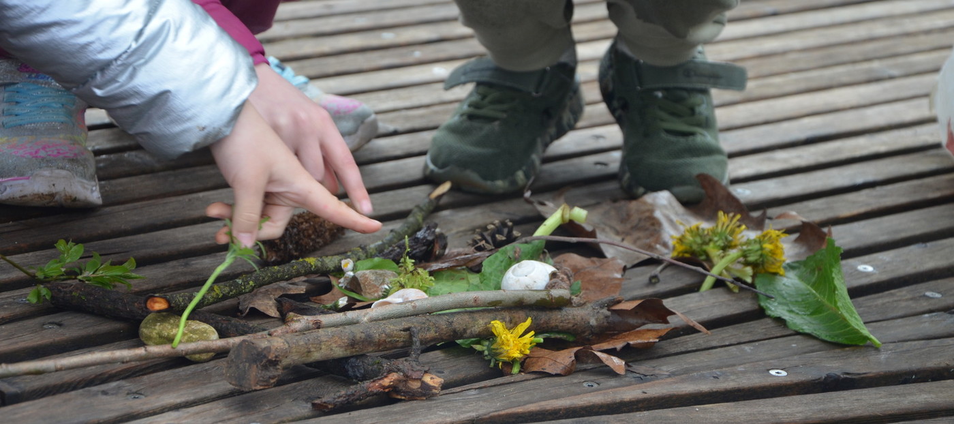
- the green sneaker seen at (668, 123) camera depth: 116 cm.
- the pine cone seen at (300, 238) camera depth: 98 cm.
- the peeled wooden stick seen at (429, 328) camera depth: 84 cm.
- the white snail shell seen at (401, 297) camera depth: 88 cm.
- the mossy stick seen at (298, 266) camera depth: 93 cm.
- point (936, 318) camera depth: 95 cm.
